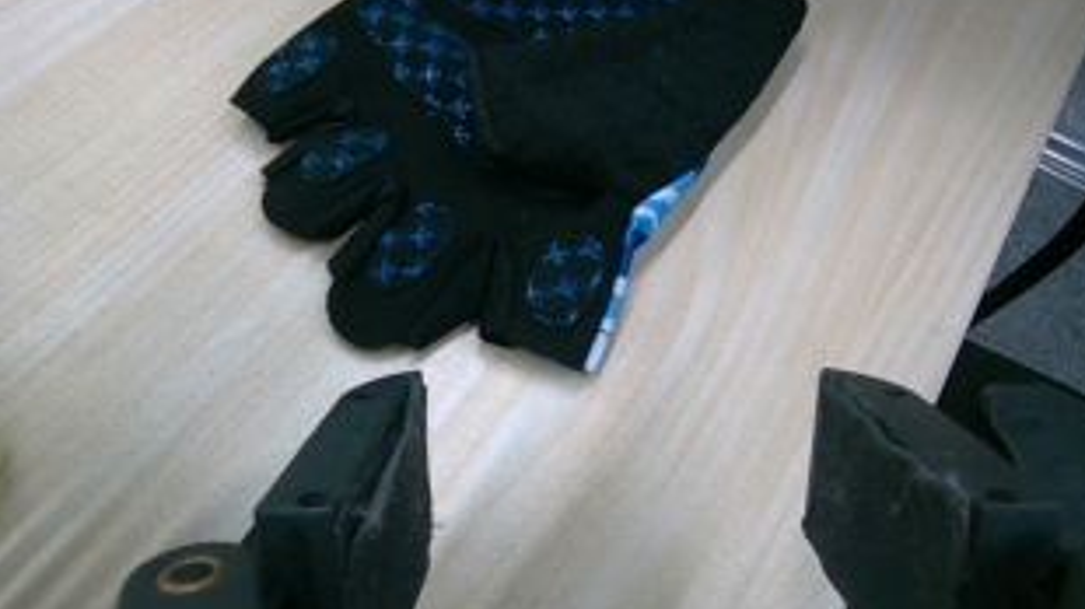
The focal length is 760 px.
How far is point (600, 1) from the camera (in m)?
0.17
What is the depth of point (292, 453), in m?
0.13
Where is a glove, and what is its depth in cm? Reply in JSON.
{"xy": [509, 99], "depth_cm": 15.3}
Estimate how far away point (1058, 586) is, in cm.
6.5
